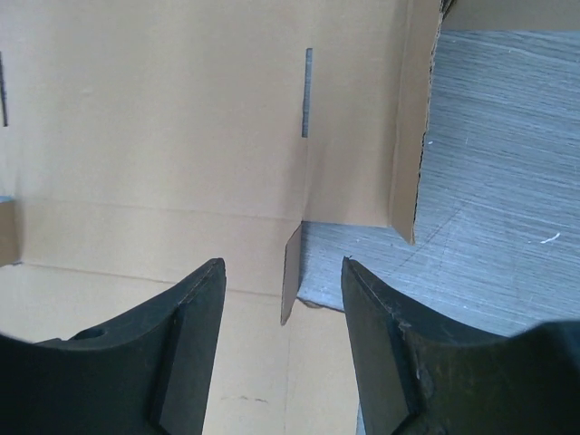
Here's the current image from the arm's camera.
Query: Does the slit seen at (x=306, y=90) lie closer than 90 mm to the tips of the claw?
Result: no
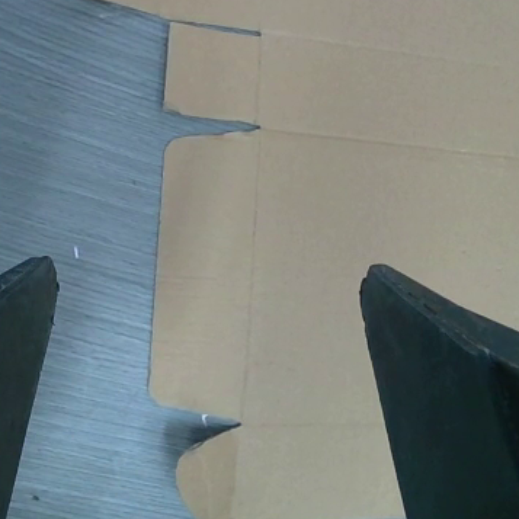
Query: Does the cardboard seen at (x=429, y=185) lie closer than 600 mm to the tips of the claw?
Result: yes
